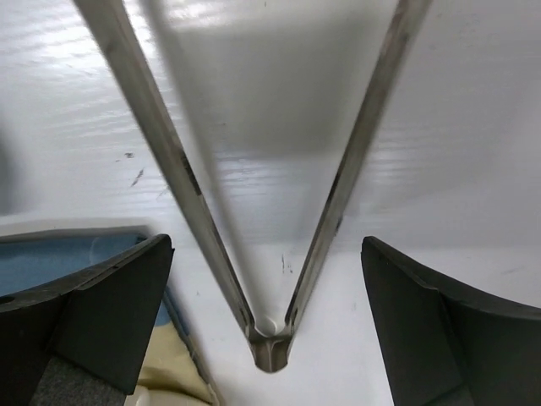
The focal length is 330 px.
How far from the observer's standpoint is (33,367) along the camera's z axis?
0.068 metres

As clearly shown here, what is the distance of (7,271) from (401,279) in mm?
191

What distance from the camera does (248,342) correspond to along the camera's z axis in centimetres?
21.3

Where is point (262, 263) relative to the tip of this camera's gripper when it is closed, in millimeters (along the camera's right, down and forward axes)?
(-3, 15, 30)

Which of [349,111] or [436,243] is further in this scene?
[436,243]

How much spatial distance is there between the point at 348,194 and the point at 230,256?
0.231 ft

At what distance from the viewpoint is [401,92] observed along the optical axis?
12.5 centimetres

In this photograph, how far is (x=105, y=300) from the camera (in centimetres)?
9.5

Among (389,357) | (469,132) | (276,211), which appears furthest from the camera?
(276,211)

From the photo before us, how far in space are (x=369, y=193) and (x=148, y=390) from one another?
214 mm

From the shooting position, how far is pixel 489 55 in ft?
0.382

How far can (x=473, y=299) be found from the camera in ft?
0.255

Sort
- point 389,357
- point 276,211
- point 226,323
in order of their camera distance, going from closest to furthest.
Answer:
point 389,357
point 276,211
point 226,323

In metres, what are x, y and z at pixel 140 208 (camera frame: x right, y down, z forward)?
(-0.066, 0.004, 0.159)

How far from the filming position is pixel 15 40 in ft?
0.385

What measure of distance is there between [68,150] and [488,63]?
0.560 feet

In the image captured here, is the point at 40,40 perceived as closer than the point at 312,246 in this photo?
Yes

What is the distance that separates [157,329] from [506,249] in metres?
0.199

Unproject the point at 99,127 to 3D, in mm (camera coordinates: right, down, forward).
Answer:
(-74, -30, 136)

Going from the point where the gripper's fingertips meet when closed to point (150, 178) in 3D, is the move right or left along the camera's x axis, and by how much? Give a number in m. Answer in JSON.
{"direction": "left", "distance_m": 0.052}

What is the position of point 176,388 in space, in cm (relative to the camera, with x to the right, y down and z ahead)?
(-7.5, 13.9, 24.3)

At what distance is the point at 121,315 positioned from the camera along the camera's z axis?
0.104 meters

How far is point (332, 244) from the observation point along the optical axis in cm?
17.0

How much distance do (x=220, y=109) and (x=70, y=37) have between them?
57 mm

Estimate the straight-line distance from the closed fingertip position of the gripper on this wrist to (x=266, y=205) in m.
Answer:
0.019

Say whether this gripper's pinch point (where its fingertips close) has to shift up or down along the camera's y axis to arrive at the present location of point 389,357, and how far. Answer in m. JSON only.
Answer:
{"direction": "down", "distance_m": 0.035}

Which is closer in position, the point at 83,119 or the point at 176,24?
the point at 176,24
